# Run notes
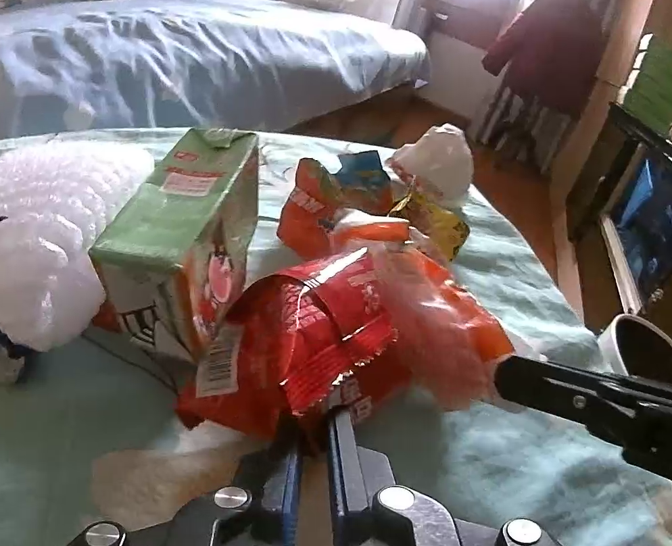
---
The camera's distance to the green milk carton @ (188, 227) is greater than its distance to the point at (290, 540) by 5.2 cm.
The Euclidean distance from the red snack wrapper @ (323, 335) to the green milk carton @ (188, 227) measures 5.2 cm.
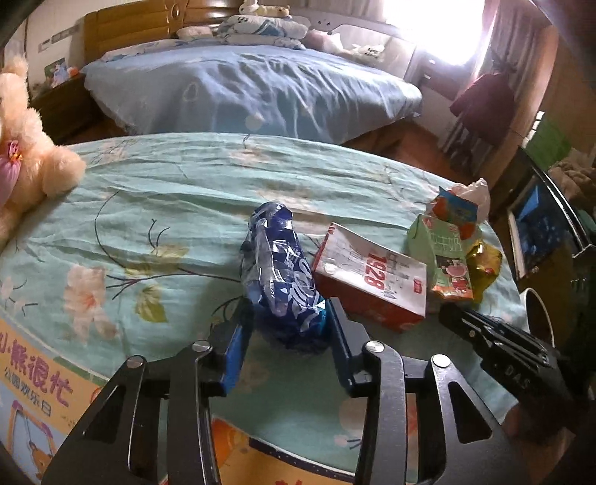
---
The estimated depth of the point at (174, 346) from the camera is 12.0 cm.
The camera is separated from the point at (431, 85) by 162.7 cm.
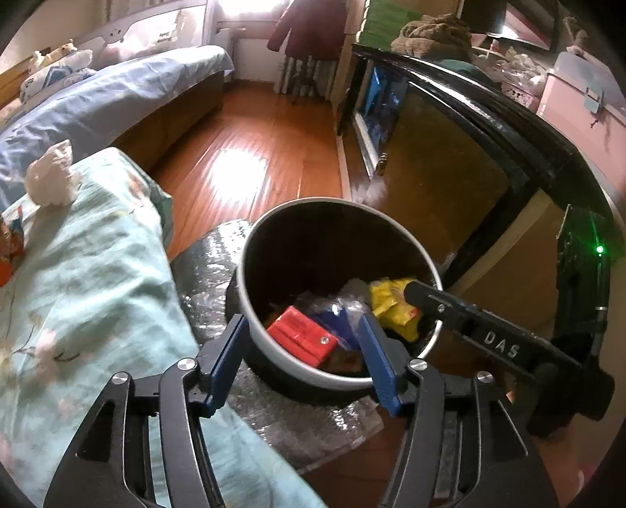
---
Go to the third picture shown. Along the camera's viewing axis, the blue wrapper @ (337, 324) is 21.9 cm out.
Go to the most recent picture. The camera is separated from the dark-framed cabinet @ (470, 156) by 22.2 cm.
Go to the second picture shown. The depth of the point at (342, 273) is 13.9 cm.
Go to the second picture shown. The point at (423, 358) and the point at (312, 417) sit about 9.5 cm from each other.
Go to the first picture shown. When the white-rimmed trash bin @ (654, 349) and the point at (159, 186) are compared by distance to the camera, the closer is the point at (159, 186).
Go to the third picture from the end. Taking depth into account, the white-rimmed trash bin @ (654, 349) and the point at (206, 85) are 68.2 cm apart.
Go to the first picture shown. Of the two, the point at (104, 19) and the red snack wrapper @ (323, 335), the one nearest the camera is the red snack wrapper @ (323, 335).
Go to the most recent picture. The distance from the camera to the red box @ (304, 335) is 16.8 cm.
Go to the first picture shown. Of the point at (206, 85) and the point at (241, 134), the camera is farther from the point at (206, 85).
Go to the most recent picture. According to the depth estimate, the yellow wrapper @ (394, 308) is 22.5 cm from the camera.
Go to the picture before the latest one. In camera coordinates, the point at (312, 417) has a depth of 10.8 cm.
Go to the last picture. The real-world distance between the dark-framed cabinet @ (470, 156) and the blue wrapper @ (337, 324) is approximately 25.3 cm.
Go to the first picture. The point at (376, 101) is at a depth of 132.9 cm.
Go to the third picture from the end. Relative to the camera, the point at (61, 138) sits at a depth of 28.7 cm.
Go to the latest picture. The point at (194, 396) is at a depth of 6.2 cm.
